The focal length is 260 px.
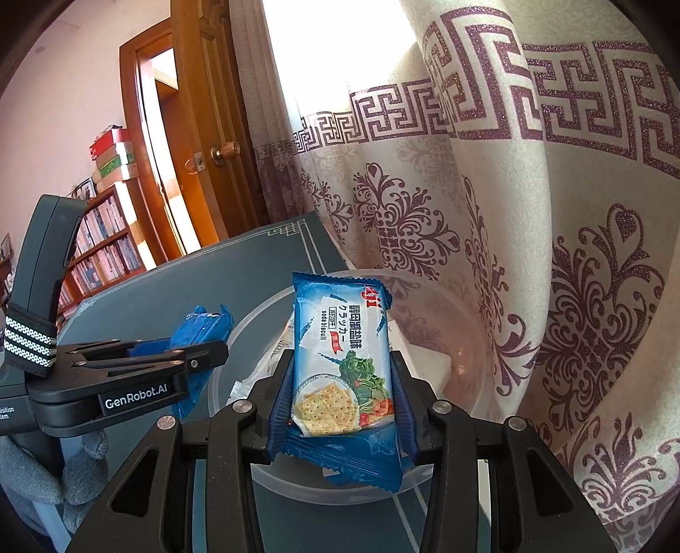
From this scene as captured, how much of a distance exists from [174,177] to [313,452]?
6.044 feet

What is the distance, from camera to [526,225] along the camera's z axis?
2.96 inches

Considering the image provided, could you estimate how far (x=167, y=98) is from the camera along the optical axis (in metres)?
1.197

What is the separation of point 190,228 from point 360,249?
1.596 m

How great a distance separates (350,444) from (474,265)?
16.4 centimetres

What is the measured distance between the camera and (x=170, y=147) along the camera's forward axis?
1.326 metres

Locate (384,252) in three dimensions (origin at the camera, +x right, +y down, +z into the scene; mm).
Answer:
(47, -37, 268)

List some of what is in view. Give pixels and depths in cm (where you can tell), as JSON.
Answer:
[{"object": "bookshelf", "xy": [102, 247]}, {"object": "wooden door", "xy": [204, 128], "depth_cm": 57.6}]

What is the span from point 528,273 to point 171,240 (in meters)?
1.715

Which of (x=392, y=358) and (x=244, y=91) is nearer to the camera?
(x=392, y=358)

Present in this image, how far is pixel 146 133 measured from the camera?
3.340ft

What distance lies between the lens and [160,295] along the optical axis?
41.8 centimetres

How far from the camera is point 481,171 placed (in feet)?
0.290

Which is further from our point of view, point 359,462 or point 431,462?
point 359,462

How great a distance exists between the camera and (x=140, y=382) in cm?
8.2

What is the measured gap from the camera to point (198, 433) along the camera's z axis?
6.5 cm

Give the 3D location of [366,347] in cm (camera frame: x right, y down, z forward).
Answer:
(1.2, 2.7, 11.3)

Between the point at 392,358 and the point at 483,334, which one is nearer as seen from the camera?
the point at 392,358
